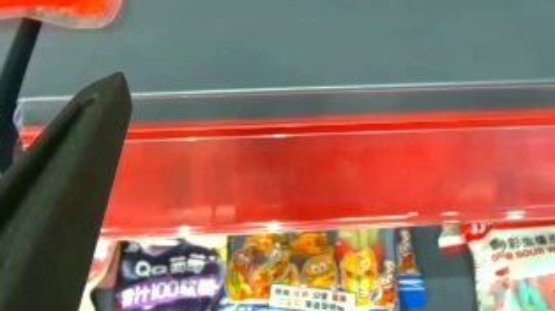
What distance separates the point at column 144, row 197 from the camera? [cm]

19.1

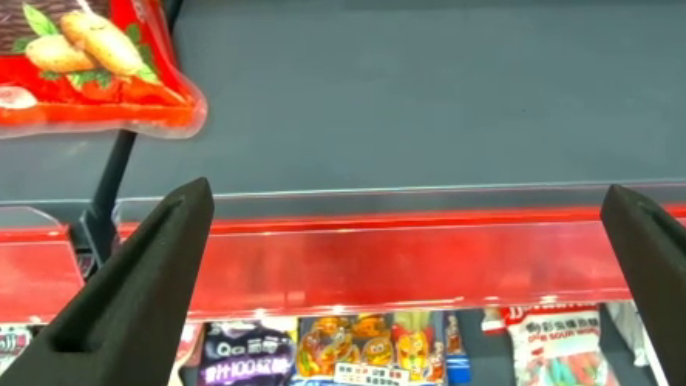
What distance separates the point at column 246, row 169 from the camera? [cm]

19.8

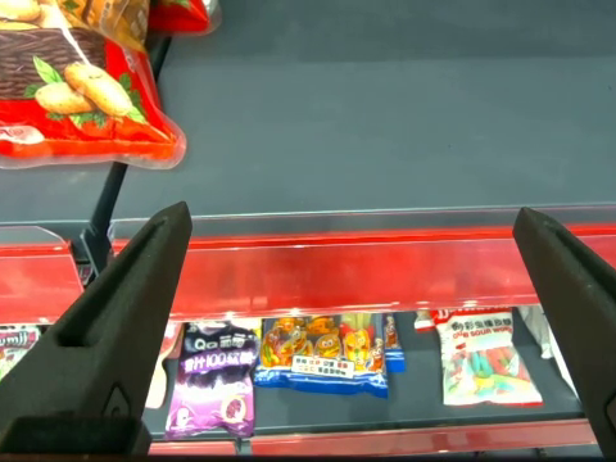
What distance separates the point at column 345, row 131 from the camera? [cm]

22.0

